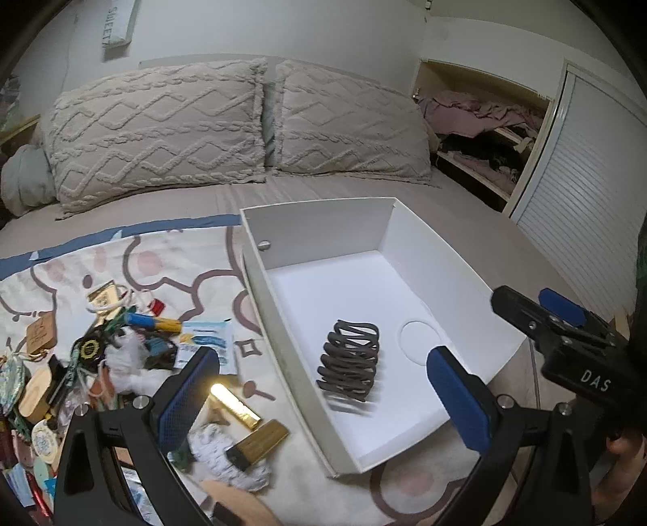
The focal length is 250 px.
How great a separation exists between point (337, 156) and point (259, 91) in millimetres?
327

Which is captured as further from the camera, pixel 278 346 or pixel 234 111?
pixel 234 111

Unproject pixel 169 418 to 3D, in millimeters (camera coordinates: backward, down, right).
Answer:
(-61, 46, -50)

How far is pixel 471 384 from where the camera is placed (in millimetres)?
74

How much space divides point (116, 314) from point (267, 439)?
23.5cm

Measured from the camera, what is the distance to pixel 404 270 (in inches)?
16.55

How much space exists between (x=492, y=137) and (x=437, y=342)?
1192 mm

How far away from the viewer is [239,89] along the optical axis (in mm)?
511

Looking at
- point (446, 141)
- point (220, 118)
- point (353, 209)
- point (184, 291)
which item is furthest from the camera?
point (446, 141)

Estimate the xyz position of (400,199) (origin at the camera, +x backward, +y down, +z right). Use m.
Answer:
(-0.727, -0.245, 0.248)

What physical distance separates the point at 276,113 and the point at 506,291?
73.4 cm

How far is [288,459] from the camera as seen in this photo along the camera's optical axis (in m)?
0.202

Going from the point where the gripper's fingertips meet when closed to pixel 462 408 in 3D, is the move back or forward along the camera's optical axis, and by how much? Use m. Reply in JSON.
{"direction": "back", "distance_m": 0.059}

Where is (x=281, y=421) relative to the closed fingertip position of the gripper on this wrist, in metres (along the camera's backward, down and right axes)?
(-0.101, 0.119, -0.042)

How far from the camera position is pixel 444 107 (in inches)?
36.51

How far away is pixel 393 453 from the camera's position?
128 millimetres

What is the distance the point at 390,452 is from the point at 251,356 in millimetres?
197

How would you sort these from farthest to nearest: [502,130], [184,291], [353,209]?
[502,130] > [353,209] > [184,291]

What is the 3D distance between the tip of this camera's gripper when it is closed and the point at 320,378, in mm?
169

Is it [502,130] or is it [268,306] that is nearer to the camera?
[268,306]

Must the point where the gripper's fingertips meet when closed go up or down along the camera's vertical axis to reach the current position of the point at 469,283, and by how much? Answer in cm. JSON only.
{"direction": "up", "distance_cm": 2.8}

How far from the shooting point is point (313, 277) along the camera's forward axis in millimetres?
395

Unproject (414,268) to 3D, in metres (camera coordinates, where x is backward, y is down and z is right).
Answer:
(-0.397, -0.015, 0.157)

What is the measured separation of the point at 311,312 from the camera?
346mm

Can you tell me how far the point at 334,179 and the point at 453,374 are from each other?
752 mm

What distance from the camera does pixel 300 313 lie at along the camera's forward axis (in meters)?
0.342

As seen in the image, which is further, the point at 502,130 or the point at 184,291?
the point at 502,130
